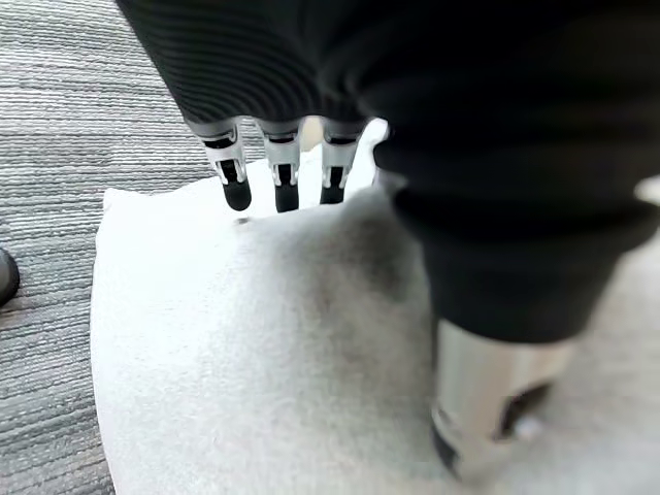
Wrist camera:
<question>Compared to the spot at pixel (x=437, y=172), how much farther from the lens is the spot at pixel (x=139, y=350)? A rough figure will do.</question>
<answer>Around 10 cm deeper.</answer>
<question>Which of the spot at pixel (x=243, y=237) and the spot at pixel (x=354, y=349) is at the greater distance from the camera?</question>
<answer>It would be the spot at pixel (x=243, y=237).</answer>
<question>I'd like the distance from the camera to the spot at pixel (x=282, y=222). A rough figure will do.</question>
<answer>Approximately 13 cm.</answer>
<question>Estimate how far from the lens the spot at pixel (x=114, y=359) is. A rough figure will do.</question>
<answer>The depth is 19 cm.</answer>
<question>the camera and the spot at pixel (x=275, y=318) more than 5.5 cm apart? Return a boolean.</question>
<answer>true</answer>
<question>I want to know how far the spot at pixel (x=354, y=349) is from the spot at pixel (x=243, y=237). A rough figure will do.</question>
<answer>7 cm</answer>
